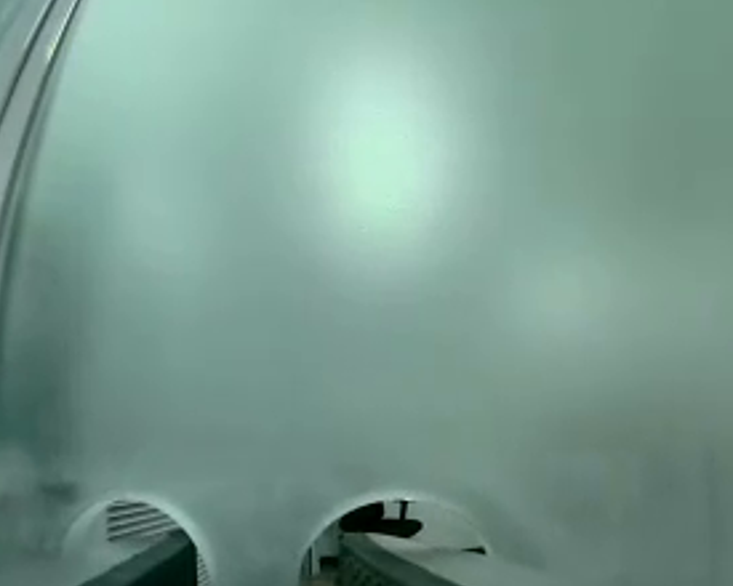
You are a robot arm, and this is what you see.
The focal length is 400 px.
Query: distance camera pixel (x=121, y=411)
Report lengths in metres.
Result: Maybe 0.107 metres.
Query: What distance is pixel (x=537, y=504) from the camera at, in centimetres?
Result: Estimated at 10.0 centimetres.
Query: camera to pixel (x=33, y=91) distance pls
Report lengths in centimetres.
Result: I'd say 15.3 centimetres.
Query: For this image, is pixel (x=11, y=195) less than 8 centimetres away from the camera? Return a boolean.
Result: False
